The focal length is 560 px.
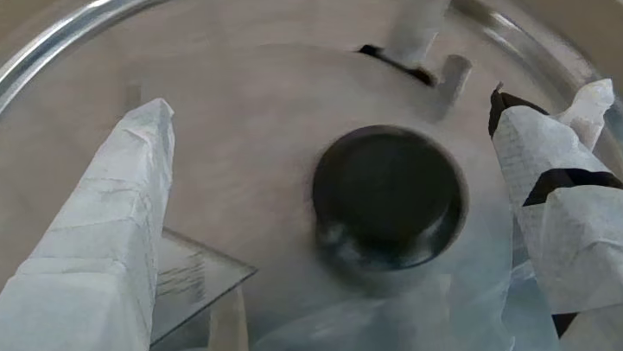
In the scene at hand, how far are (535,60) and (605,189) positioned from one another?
122 mm

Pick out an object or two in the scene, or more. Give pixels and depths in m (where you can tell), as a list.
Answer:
- lid (253, 111): 0.194 m
- black knob (388, 196)

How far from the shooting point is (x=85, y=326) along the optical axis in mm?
69

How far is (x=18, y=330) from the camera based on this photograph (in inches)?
2.69

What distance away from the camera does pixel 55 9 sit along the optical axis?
0.205 meters

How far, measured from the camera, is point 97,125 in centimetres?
19.3

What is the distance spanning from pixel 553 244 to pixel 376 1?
14.7 cm

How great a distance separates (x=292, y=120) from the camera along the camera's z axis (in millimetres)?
192

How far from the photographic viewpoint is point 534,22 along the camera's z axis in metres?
0.207

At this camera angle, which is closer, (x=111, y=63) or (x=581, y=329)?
(x=581, y=329)

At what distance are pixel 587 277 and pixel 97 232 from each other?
74mm

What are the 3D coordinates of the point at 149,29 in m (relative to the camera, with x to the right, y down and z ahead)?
(-0.063, -0.056, 0.209)

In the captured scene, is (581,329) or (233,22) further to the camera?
(233,22)

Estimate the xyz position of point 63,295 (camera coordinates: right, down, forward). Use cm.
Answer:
(-3.3, 1.6, 7.3)

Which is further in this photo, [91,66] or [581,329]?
[91,66]

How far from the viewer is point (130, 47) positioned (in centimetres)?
20.6

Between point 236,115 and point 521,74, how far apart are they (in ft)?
0.341

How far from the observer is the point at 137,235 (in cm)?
8.6
